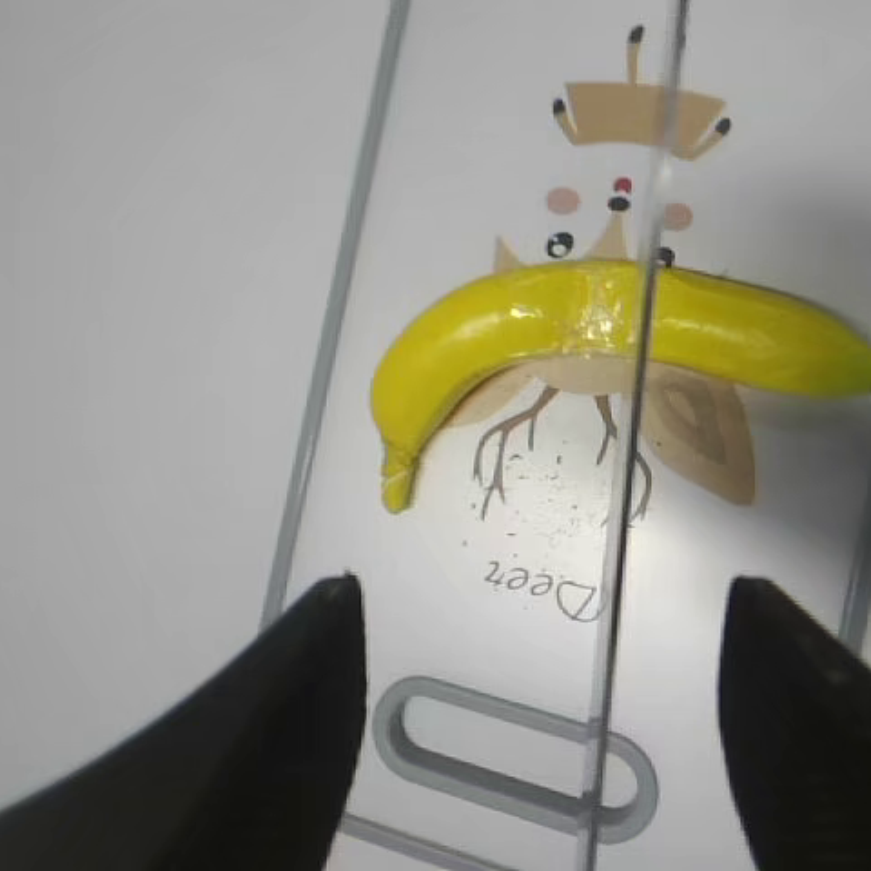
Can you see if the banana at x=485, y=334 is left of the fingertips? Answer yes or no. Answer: Yes
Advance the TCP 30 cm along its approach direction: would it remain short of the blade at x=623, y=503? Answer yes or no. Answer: No
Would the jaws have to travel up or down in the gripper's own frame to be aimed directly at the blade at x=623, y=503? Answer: Down
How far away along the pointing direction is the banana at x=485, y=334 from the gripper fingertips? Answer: 199 mm
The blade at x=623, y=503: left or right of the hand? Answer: Right
